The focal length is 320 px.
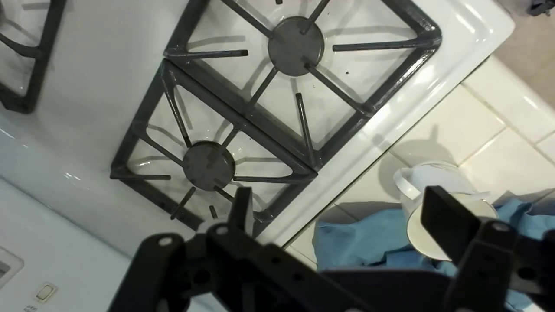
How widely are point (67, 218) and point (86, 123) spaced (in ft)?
0.62

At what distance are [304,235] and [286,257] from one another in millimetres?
420

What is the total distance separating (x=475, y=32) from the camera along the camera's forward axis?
33.7 cm

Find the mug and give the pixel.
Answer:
(424, 236)

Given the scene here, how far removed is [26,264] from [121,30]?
1.185 feet

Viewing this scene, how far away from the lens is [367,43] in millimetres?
365

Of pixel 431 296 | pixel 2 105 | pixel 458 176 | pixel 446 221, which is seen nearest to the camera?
pixel 431 296

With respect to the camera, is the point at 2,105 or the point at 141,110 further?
the point at 2,105

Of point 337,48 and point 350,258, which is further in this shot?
point 350,258

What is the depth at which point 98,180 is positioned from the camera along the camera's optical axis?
53.1 centimetres

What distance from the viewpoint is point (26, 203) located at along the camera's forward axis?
1.741ft

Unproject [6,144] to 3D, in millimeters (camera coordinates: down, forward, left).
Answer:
(-23, 523, 449)

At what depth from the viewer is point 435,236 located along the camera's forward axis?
0.482ft

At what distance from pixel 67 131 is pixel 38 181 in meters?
0.12

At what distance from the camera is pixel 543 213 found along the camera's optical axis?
1.338 feet

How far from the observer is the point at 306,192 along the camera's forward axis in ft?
1.53

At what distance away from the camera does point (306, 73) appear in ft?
1.25

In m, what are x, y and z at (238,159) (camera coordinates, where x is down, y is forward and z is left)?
(0.002, 0.464, 0.060)
